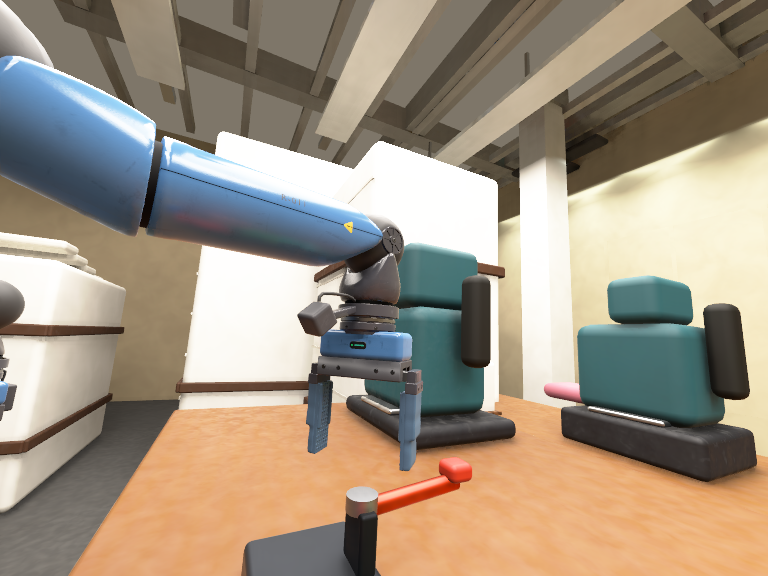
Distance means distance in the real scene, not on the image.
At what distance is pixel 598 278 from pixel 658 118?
195.7cm

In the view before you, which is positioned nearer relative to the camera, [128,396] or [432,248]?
[432,248]

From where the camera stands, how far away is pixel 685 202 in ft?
11.20

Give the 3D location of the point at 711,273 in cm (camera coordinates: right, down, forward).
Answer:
(325.9, -14.4, 316.4)

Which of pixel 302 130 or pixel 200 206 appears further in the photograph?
pixel 302 130

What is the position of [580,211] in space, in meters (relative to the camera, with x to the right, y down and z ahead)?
(2.756, -1.073, 4.459)

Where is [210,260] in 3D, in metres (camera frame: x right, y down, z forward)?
(-1.298, -0.206, 2.378)

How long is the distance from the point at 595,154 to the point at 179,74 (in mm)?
4952

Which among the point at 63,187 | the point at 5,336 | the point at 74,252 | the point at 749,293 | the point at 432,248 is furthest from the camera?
the point at 749,293

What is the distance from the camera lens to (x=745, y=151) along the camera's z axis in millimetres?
3045

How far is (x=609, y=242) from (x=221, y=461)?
4765 mm

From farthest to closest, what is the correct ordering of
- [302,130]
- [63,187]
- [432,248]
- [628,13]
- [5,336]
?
[302,130] → [628,13] → [5,336] → [432,248] → [63,187]

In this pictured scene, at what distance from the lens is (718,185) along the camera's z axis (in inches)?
125.64

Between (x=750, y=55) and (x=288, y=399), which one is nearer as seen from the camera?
(x=288, y=399)

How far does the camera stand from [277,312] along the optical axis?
254.6 cm

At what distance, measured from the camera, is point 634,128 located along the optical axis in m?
3.95

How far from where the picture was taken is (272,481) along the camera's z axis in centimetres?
63.6

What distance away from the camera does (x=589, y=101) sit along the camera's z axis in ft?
11.93

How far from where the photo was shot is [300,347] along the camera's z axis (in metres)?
2.59

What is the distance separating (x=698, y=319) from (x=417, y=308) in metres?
3.79

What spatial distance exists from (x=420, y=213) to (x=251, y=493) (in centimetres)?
158.6

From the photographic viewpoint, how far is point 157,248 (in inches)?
193.43

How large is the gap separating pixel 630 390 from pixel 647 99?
4232mm
